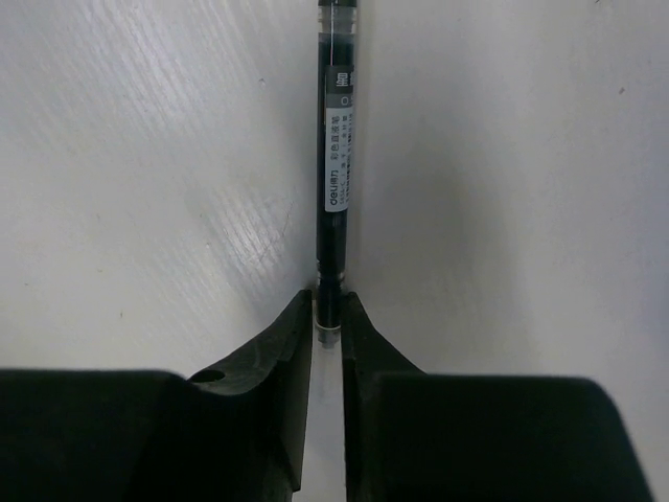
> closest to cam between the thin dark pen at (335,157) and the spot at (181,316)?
thin dark pen at (335,157)
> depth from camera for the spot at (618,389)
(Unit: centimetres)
16.8
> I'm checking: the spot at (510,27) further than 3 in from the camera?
yes
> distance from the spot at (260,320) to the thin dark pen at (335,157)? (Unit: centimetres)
7.1
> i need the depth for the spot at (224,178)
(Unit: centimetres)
12.6
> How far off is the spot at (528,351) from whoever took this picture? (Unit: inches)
6.3
